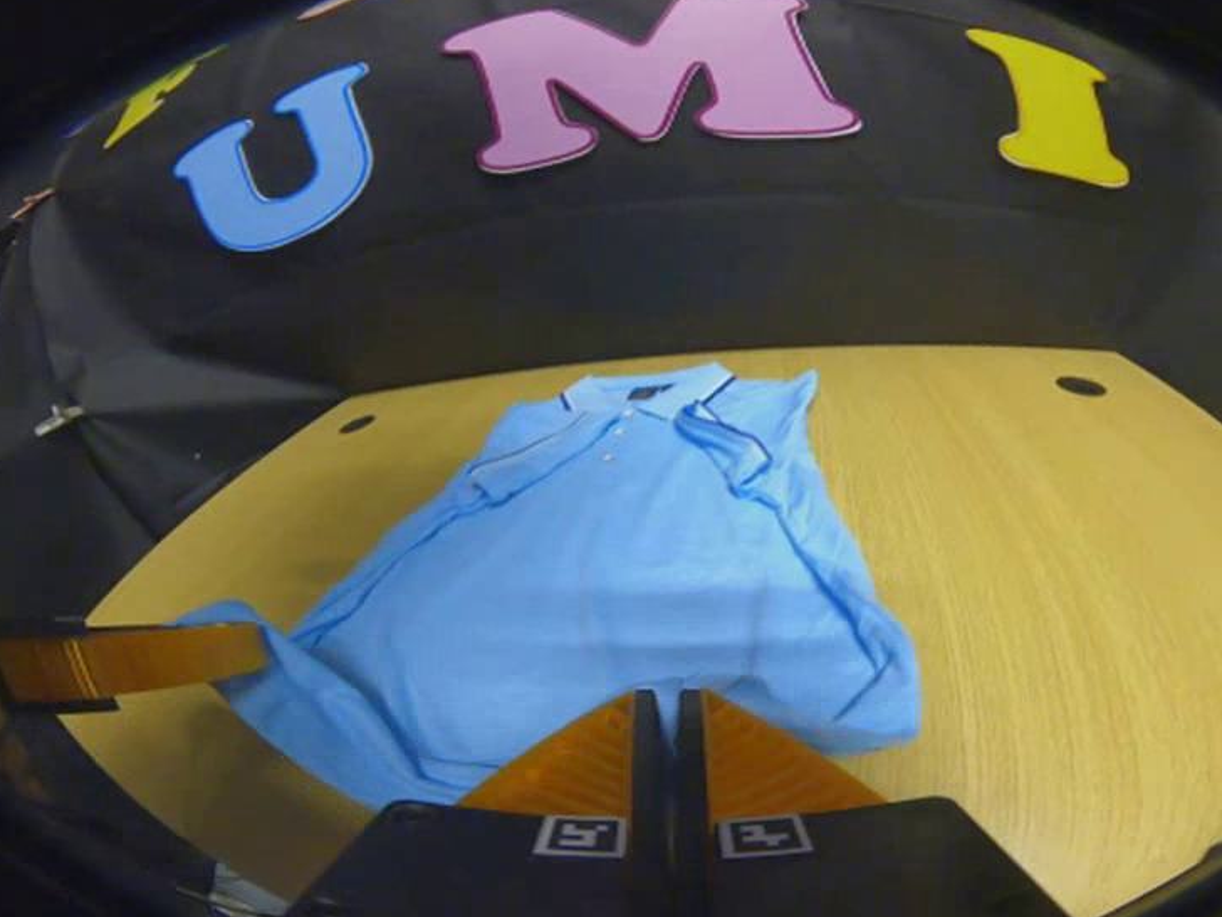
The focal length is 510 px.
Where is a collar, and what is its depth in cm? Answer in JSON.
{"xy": [596, 395], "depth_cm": 53.5}
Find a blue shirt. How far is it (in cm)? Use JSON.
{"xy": [626, 560], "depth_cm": 30.4}
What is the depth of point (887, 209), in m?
0.40
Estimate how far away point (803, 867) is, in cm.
5.5
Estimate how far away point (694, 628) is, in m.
0.25
